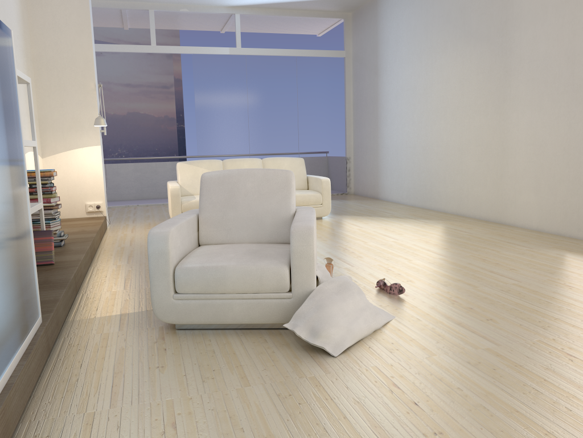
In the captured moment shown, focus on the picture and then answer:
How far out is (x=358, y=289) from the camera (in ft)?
9.43

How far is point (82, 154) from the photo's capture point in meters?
6.53

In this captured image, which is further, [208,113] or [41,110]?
[208,113]

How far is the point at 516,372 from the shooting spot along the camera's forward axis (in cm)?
218

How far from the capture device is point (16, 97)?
231 cm

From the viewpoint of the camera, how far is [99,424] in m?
1.86

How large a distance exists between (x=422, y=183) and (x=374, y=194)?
174cm

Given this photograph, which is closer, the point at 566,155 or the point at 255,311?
the point at 255,311

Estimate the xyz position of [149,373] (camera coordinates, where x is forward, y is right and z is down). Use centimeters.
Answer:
(228, -64, 70)

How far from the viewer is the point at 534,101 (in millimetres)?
5509

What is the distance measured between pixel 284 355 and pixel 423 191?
19.2ft

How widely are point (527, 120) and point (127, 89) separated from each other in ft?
38.7

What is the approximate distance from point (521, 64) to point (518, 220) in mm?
1762

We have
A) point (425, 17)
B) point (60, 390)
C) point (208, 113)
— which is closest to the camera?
point (60, 390)

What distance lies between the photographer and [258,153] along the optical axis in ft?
32.2

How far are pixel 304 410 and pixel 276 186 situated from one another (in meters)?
1.67

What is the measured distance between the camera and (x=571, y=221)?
16.9ft

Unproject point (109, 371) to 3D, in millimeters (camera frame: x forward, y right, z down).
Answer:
(2312, -833, 698)

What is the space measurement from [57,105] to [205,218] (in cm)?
416

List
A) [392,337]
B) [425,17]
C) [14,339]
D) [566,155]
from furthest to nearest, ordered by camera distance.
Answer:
[425,17] → [566,155] → [392,337] → [14,339]

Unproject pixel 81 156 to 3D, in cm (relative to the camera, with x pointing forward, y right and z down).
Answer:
(653, -272, -81)

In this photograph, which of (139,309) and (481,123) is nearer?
(139,309)

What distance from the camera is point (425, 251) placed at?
15.4ft
